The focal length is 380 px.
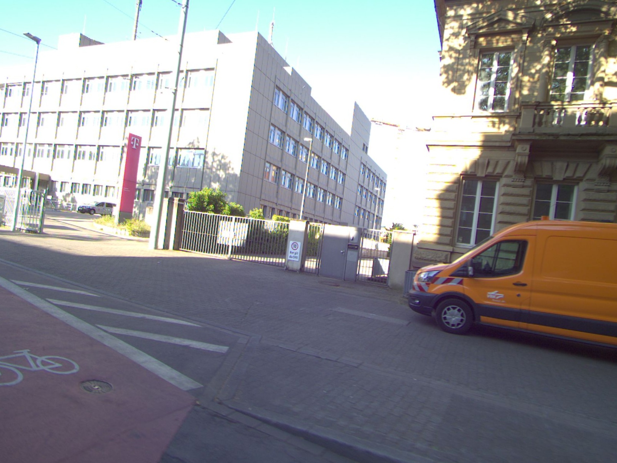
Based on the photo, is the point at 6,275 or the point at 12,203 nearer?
the point at 6,275

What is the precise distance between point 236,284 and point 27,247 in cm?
837

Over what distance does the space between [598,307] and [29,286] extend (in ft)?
34.1

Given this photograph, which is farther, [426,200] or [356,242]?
[356,242]

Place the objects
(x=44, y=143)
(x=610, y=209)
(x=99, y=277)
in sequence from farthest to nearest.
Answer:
(x=44, y=143), (x=610, y=209), (x=99, y=277)

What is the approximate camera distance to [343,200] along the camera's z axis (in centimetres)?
7600

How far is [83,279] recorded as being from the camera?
8647 mm

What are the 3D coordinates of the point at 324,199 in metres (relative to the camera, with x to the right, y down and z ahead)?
(2.78, -5.34, 67.28)

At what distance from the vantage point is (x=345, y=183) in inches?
2990

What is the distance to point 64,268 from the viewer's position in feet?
31.6

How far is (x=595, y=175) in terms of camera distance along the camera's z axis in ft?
37.1

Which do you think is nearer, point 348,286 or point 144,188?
point 348,286

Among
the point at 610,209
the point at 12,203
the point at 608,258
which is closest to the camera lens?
the point at 608,258

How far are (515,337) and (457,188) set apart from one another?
591cm

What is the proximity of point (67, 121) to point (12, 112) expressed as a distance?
12978 mm

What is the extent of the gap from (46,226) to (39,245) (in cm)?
923

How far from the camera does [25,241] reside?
1475cm

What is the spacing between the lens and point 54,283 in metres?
7.84

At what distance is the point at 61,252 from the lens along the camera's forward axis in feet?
43.1

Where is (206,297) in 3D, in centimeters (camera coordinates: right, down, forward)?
(-225, 140, 834)

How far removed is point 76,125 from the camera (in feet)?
178

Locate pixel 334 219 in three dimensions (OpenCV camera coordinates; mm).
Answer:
(4798, -2128, 71942)

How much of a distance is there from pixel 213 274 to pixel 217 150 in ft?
114
